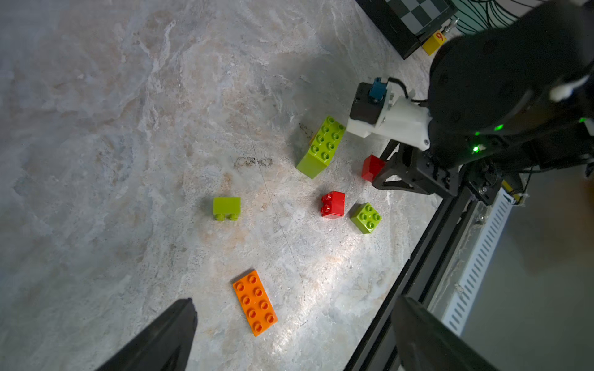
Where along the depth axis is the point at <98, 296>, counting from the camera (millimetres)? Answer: It's 223 mm away.
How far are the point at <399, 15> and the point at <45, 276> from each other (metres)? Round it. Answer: approx 0.64 m
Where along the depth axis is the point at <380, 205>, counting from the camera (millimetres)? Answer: About 347 mm from the camera.
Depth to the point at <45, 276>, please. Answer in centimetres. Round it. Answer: Approximately 22 cm.
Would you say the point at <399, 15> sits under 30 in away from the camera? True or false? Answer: true
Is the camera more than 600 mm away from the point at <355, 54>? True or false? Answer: false
